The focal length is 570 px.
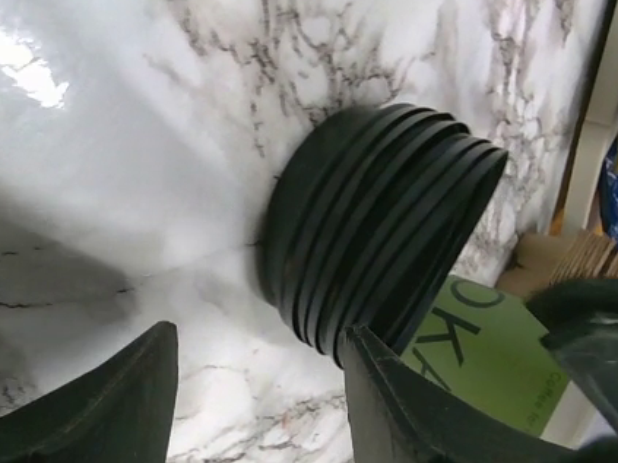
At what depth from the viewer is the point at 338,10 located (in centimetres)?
17.1

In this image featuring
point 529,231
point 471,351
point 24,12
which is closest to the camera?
point 24,12

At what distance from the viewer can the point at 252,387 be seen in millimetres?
222

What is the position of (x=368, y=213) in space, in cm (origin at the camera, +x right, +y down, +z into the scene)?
(1.7, -0.5, 16.6)

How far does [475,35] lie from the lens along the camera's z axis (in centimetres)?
26.0

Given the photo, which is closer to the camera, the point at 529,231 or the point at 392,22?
the point at 392,22

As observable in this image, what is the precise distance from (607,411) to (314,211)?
0.318 feet

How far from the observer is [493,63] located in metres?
0.292

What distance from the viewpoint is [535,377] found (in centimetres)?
27.2

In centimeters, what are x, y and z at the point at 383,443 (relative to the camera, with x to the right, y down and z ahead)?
(1.1, 3.2, 8.6)

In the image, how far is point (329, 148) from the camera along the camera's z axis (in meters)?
0.176

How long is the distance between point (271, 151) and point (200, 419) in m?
0.099

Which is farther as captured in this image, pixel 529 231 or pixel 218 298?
pixel 529 231

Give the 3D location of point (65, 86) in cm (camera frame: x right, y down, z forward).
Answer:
(-4.7, -2.8, 11.0)

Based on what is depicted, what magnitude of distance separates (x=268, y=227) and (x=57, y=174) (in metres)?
0.079

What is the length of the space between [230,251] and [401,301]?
0.054 meters

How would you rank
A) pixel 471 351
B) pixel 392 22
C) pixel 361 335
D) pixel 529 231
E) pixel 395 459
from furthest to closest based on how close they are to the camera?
pixel 529 231, pixel 471 351, pixel 392 22, pixel 361 335, pixel 395 459

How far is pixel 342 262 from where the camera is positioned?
0.169 meters

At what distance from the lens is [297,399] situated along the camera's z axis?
26.4 centimetres

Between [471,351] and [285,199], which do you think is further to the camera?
[471,351]

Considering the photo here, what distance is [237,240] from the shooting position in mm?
176

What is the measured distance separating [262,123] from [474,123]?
173mm

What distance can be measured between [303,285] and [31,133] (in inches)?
3.66
